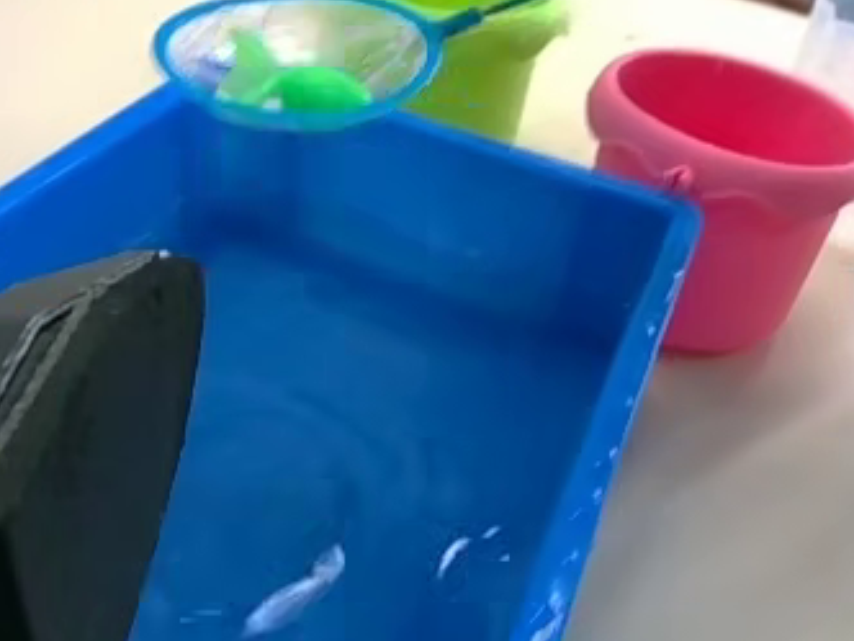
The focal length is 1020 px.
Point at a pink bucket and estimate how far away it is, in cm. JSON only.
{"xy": [747, 114], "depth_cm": 44.0}
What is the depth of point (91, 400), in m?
0.07
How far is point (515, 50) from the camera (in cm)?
44.6
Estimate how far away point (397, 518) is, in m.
0.29
